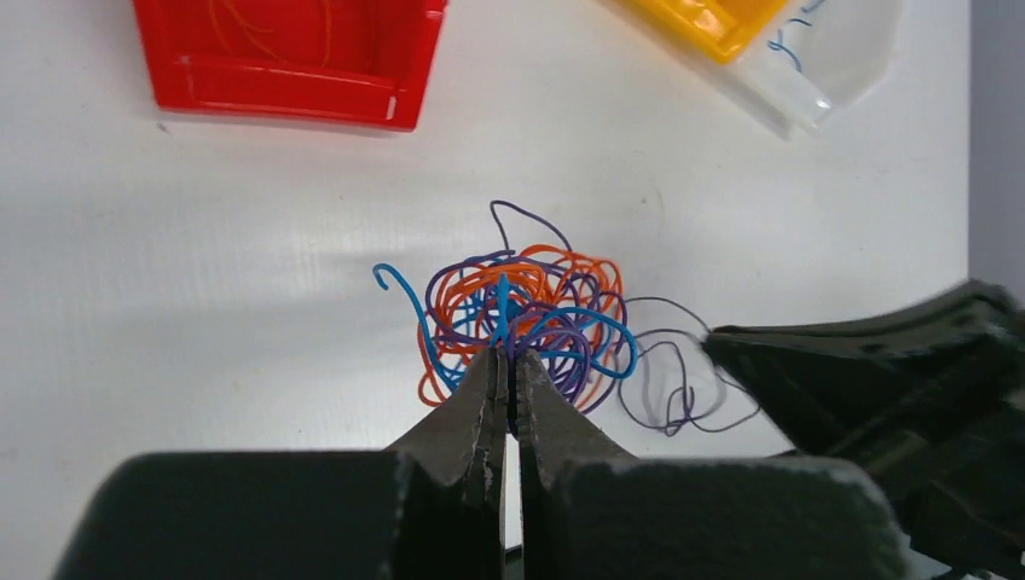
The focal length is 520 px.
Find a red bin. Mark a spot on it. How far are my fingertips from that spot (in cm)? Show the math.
Where the fingertips would meet: at (509, 359), depth ≈ 14.9 cm
Red bin: at (336, 81), depth ≈ 25.1 cm
Ahead = object depth - fingertip depth = 25.1 - 14.9 = 10.2 cm
Right of the fingertips ≈ -8.5 cm
Down from the fingertips ≈ -12.2 cm
Total distance = √(ahead² + right² + down²) = √(10.2² + (-8.5)² + (-12.2)²) = 18.0 cm
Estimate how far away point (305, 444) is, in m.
0.296
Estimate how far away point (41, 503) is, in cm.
24.6
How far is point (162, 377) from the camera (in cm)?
26.5
